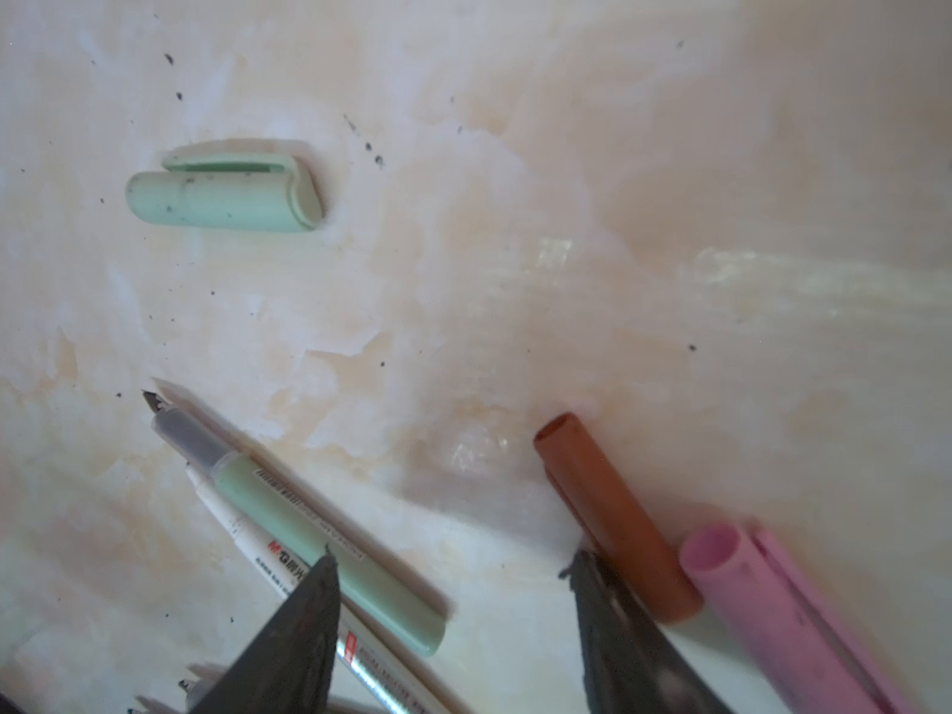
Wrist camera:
Shifting my gaze from the brown cap seen at column 617, row 521 to the pink cap seen at column 780, row 614 in this shot, do my eyes move left or right? Answer in JSON.
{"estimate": "right"}
If I drag the pink cap seen at column 780, row 614 straight toward the brown cap seen at column 617, row 521, which way does it move in the image, left or right? Answer in JSON.
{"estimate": "left"}
